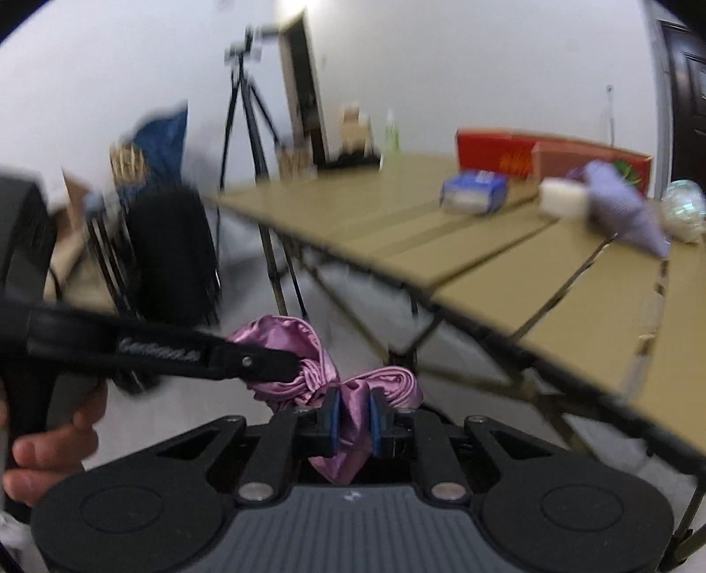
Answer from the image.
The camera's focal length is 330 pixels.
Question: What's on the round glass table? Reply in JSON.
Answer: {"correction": "The table isn't round glass; it has a tan slatted top", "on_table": ["red box", "small blue and white box", "white block", "purple cloth"]}

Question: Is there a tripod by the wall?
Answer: Yes, a black one.

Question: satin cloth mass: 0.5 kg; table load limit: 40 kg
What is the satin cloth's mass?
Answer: The satin cloth's mass is 0.5 kg.

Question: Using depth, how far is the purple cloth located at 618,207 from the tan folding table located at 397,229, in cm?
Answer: 19.2cm.

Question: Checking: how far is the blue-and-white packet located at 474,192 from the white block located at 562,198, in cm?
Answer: 9.4cm.

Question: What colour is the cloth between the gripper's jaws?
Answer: The cloth between the jaws is pink.

